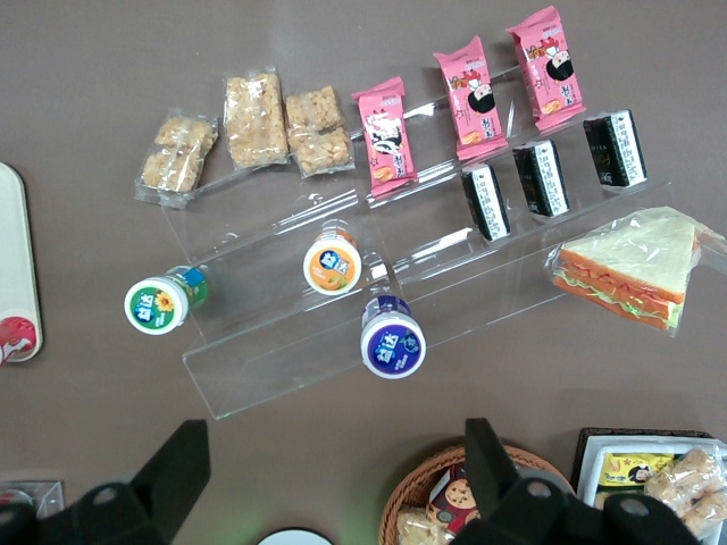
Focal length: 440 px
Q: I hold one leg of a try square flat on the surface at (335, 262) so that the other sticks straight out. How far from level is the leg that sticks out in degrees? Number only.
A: 89
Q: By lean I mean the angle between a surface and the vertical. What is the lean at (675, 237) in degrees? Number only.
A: 37
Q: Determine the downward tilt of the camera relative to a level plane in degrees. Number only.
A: 78
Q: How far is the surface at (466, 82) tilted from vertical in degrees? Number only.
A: 85
